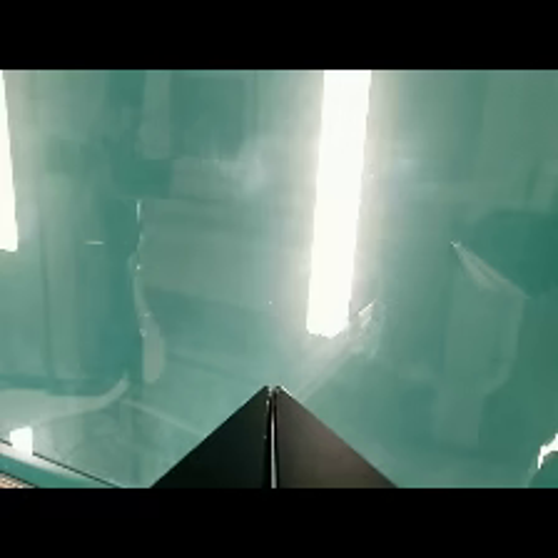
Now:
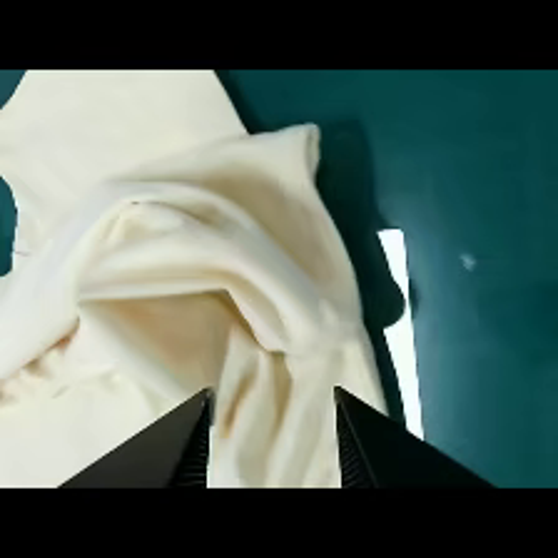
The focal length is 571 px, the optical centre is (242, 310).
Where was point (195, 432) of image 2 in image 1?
on the gripper
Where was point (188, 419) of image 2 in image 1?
on the gripper
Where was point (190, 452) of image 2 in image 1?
on the gripper
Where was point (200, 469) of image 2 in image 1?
on the gripper
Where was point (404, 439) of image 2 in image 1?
on the gripper
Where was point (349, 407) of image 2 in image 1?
on the gripper
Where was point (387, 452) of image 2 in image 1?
on the gripper
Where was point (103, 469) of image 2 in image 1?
on the gripper
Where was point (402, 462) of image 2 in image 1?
on the gripper
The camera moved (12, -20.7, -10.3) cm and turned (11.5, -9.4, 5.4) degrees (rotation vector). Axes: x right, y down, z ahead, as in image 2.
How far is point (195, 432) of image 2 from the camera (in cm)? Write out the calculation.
Match in image 1: it moves with the camera, so can't triangulate
Estimated depth ≈ 14.1 cm
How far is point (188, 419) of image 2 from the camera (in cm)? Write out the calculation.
Match in image 1: it moves with the camera, so can't triangulate
Estimated depth ≈ 14.2 cm
